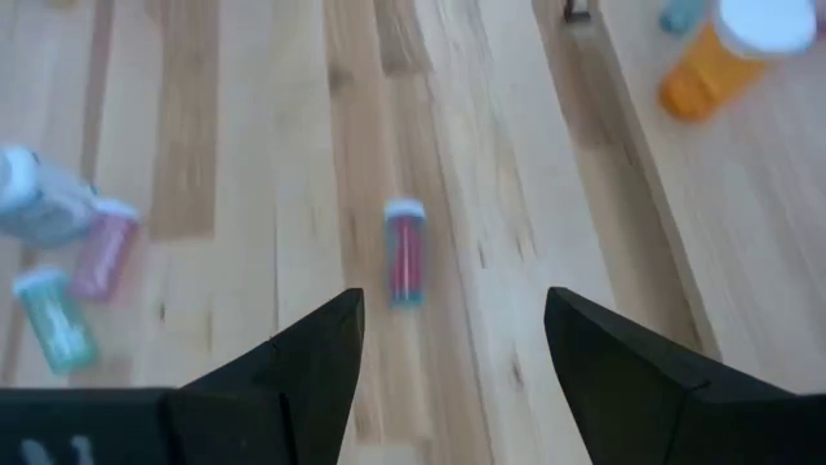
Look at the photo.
- If a pointer landed on the white-capped pink vial when it was meant for the orange bottle at (758, 31), which direction would correct it, right or left? Answer in JSON.
- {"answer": "right"}
- In a mirror-image copy of the picture, is the white-capped pink vial farther right than the orange bottle at (758, 31)? Answer in JSON.
- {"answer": "yes"}
- If a level laser beam moves downward across the image from its top, which of the orange bottle at (758, 31) or the white-capped pink vial does it cross first? Answer in JSON.
- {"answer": "the orange bottle"}
